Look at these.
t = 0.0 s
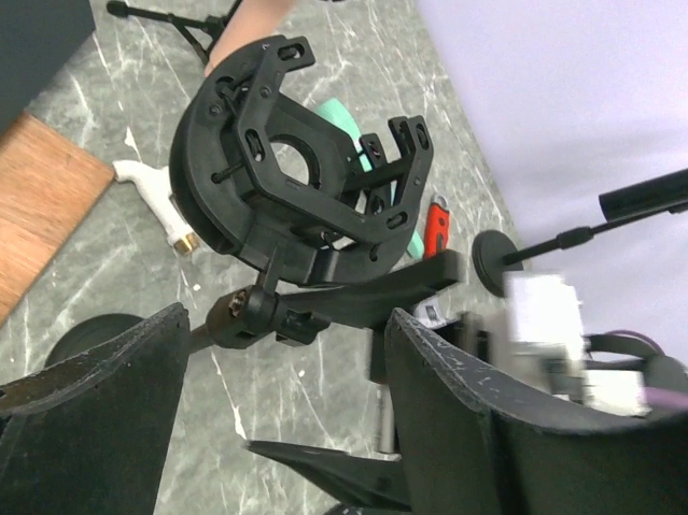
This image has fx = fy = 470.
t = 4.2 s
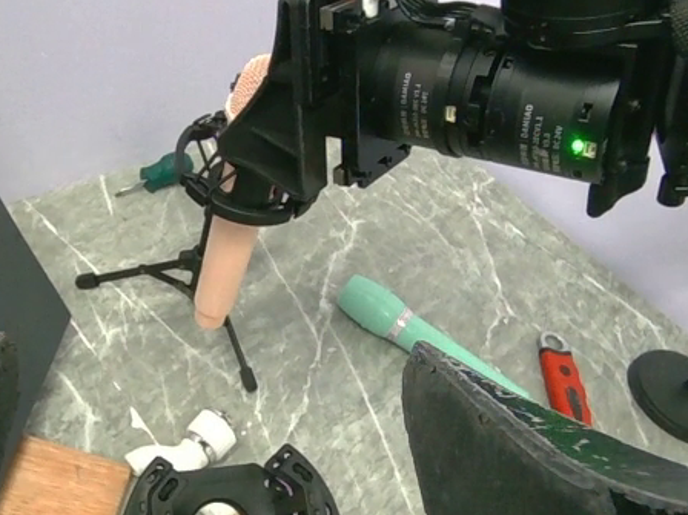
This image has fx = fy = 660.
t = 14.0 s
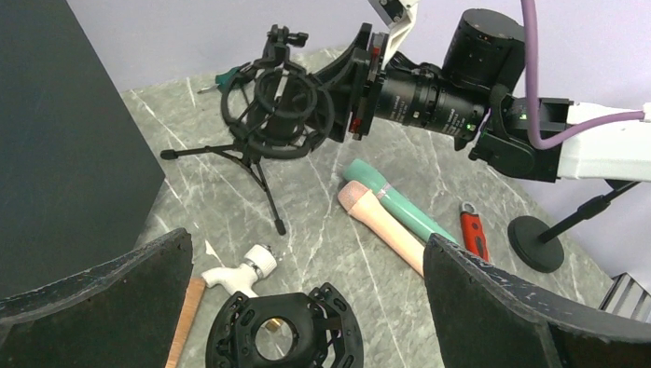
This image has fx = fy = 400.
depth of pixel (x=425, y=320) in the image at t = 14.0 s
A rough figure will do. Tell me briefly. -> Estimated at 55 cm.
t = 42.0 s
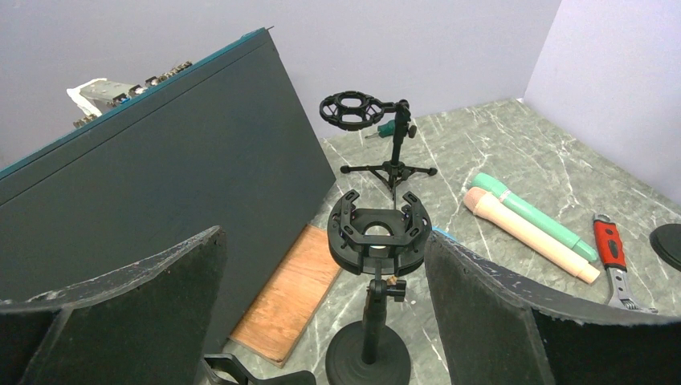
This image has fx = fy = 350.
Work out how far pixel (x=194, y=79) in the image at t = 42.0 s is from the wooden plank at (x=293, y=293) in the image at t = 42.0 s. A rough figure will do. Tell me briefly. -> Around 32 cm, point to point.
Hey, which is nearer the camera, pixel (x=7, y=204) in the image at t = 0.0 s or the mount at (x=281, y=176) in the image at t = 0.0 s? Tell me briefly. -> The mount at (x=281, y=176) in the image at t = 0.0 s sits closer.
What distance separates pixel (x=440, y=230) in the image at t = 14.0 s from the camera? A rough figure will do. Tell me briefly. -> I'd say 62 cm.
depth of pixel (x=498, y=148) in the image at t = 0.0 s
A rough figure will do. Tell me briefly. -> The camera is 85 cm from pixel (x=498, y=148) in the image at t = 0.0 s.
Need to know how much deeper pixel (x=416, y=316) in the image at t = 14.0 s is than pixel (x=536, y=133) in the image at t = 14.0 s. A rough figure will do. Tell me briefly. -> Around 19 cm deeper.
